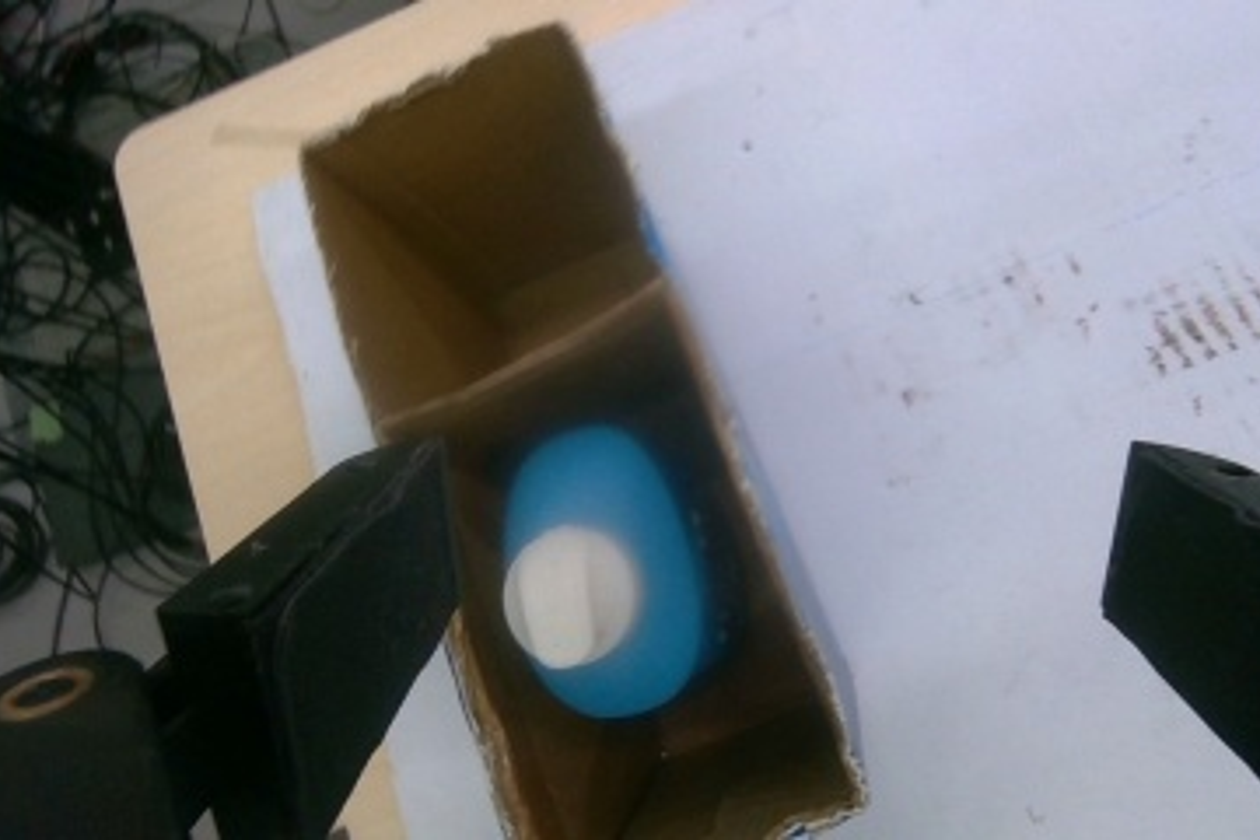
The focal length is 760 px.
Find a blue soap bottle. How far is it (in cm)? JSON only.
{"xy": [614, 614], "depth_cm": 17.7}
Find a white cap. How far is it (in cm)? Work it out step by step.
Location: (572, 589)
Edges: (521, 644), (618, 547)
Span in the image = sqrt((618 - 521)**2 + (644 - 547)**2) = 137 px
True span ~ 3.1 cm
Depth = focal length * true span / span in the image = 760 * 3.1 / 137 = 17.2 cm
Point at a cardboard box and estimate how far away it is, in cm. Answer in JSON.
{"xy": [509, 313], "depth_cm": 39.6}
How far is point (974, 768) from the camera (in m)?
0.344
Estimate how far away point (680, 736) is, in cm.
35.5
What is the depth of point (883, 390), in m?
0.372
